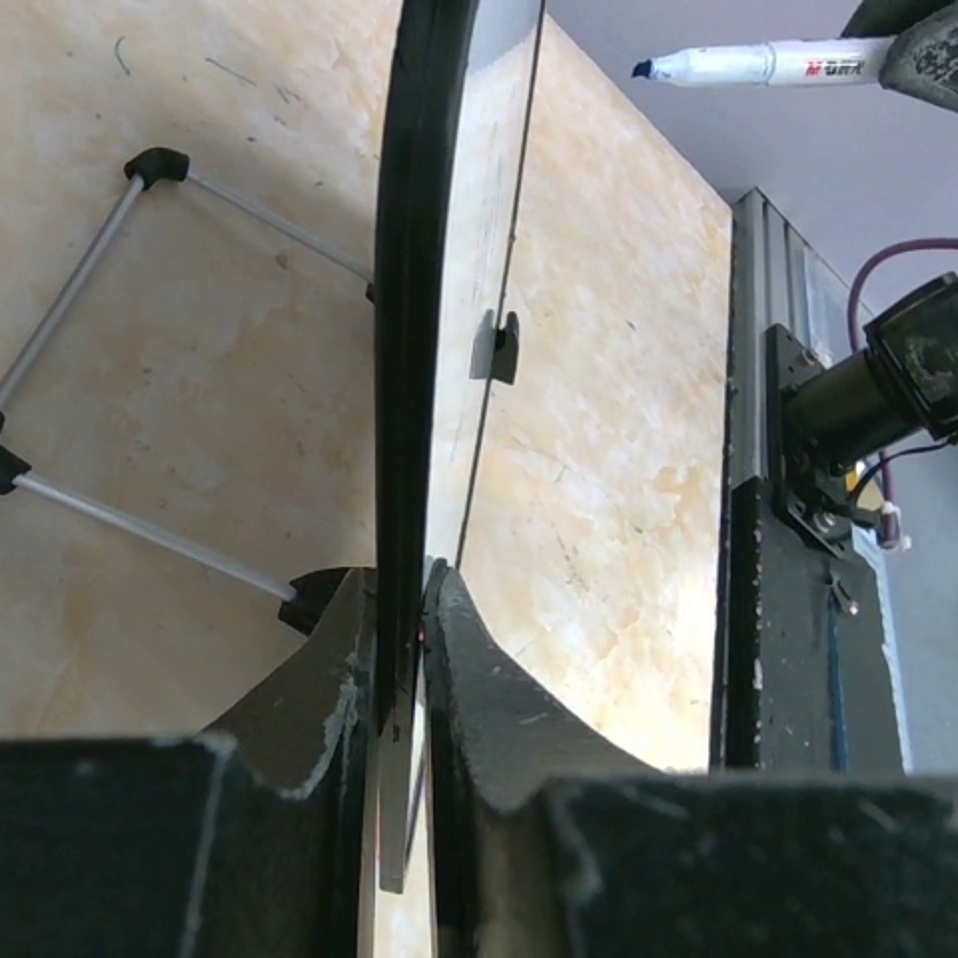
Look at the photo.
The gripper needs to line up with the white marker; what side-to-side move does that take, in inches? Answer in JSON. Count left as positive. -> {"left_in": -3.5}
How far forward along the tool axis does the white marker sit relative to the gripper's fingertips, in inches? Answer in JSON. -> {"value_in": 4.7}
